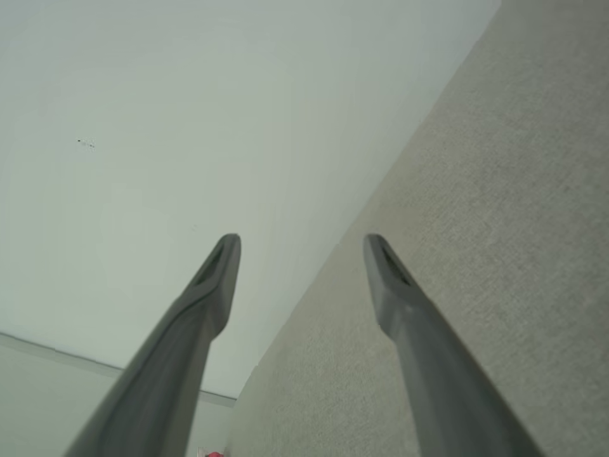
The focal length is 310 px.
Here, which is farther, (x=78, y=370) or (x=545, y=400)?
(x=78, y=370)

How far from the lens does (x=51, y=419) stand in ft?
2.699

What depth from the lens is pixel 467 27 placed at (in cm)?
50.1

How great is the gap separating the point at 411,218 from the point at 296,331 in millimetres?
283

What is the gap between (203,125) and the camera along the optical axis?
1.970 feet

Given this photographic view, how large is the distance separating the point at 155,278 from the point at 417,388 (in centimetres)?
86.1

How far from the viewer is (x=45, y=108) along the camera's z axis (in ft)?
1.898

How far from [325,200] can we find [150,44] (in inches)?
17.21

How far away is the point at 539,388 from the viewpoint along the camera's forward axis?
154 millimetres

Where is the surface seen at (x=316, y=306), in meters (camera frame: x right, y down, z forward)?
(0.017, 0.116, 0.463)

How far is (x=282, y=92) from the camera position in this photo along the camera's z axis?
0.567 metres

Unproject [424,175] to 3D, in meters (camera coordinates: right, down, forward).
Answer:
(0.126, -0.056, 0.327)

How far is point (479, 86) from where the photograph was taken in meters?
0.301

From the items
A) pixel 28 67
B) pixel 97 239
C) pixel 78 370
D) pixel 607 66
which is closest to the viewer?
pixel 607 66

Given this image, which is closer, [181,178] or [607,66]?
[607,66]

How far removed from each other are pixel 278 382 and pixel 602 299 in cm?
44.0

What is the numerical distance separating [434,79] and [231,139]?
0.394 m

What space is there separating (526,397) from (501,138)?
0.183 m

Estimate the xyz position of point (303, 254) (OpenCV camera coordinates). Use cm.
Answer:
(-0.3, 6.1, 75.6)

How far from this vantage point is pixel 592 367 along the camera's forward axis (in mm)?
138

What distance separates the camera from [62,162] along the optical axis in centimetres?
64.1

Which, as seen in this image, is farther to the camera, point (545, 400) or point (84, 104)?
point (84, 104)

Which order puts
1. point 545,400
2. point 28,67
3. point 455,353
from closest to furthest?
point 455,353 < point 545,400 < point 28,67
